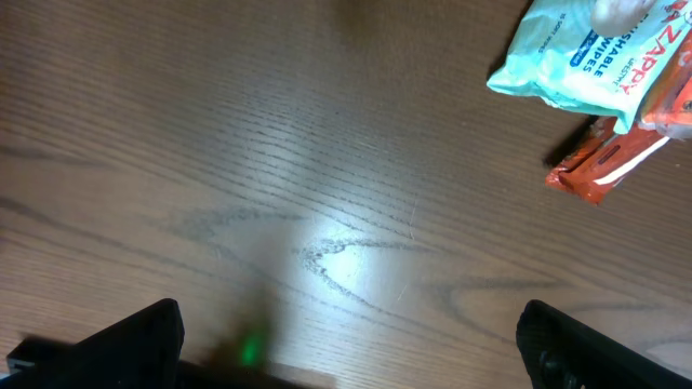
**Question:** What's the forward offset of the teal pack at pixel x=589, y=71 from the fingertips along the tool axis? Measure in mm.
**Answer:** about 124 mm

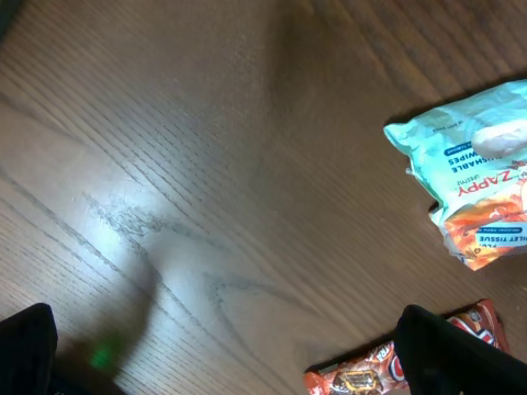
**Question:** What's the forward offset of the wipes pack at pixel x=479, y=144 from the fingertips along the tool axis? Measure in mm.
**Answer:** about 164 mm

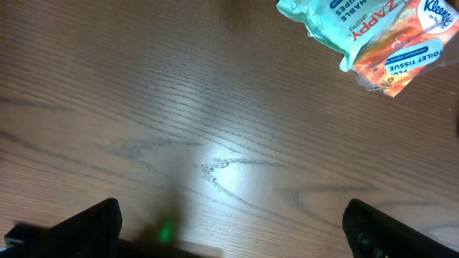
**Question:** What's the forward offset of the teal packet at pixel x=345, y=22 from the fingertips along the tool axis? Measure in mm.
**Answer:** about 119 mm

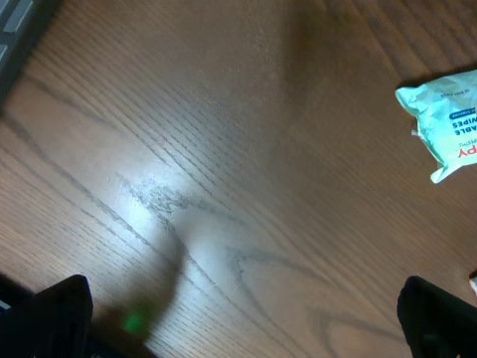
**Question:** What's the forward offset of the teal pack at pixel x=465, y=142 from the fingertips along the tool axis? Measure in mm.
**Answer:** about 160 mm

